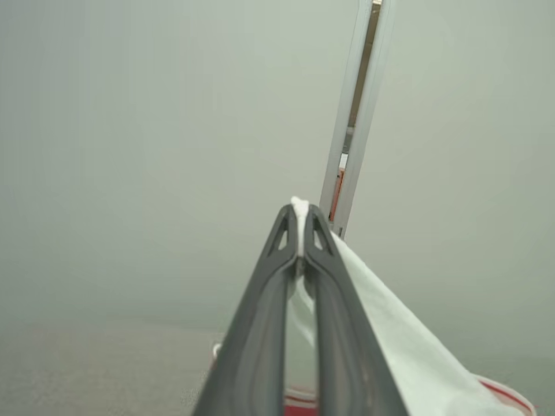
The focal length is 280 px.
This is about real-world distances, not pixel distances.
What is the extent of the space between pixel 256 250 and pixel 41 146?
555mm

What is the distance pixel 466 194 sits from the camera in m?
0.718

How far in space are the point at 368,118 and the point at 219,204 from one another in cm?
41.9

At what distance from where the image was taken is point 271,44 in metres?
0.623

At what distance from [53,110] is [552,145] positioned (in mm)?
1252

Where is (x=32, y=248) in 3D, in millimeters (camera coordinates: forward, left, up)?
(701, 604, -99)

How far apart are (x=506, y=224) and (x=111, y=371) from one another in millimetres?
940

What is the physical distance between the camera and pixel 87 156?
2.165ft

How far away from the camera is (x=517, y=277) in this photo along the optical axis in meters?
0.783

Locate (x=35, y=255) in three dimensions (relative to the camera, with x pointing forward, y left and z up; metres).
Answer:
(0.706, 0.599, -0.118)

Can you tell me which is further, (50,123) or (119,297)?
(119,297)

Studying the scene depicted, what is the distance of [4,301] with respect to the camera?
2.390 feet

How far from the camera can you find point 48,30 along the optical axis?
594 millimetres

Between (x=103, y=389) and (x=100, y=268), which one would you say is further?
(x=100, y=268)

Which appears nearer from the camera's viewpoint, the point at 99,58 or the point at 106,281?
the point at 99,58

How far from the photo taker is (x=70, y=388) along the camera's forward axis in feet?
1.066

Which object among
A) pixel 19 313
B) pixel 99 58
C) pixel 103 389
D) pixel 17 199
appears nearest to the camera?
pixel 103 389

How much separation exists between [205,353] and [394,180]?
22.34 inches

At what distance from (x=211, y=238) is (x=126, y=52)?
0.465m

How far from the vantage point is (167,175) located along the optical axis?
67.9 cm

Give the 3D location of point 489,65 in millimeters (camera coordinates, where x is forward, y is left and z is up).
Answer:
(645, -524, 354)

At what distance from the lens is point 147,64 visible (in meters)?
0.621

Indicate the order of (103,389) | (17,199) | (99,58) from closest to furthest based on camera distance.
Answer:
(103,389) < (99,58) < (17,199)
